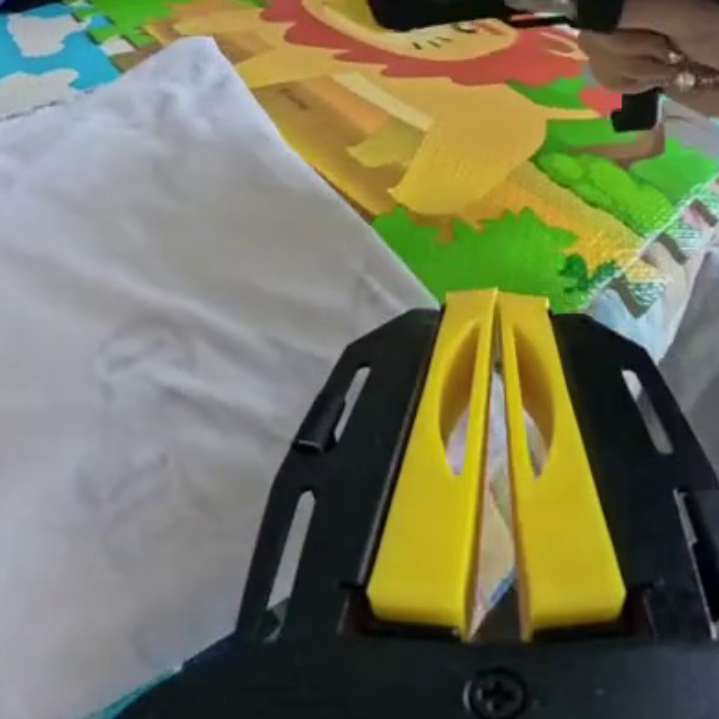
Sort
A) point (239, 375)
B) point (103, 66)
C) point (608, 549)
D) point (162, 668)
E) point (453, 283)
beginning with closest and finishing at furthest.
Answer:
1. point (608, 549)
2. point (162, 668)
3. point (239, 375)
4. point (453, 283)
5. point (103, 66)

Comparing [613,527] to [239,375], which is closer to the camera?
[613,527]

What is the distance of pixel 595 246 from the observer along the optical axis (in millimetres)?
310

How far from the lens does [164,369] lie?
0.726ft

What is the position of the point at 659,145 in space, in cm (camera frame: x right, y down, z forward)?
(28.9, -21.1, 41.8)

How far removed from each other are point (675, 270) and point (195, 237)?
32.1 cm

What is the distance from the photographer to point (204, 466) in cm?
19.8

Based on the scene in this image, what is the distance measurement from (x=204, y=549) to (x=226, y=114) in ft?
0.849

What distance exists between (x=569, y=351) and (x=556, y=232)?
251 mm

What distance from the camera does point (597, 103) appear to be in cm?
45.6

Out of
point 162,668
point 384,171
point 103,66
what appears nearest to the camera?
point 162,668

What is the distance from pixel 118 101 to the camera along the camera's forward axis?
0.321 meters

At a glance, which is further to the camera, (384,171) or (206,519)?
(384,171)

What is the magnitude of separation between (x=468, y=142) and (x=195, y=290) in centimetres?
24.5

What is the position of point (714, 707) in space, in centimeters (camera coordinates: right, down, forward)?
(3.4, 4.0, 4.0)

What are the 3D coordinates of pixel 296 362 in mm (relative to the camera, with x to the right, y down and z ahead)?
(-28, 1, 228)

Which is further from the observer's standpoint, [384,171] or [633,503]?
[384,171]

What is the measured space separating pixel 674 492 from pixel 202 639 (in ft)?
0.522

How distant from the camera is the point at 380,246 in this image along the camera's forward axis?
0.860ft

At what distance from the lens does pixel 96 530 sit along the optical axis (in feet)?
0.594

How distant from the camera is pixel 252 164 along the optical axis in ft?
0.969

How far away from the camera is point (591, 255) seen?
0.304 metres

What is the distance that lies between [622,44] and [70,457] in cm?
26.9
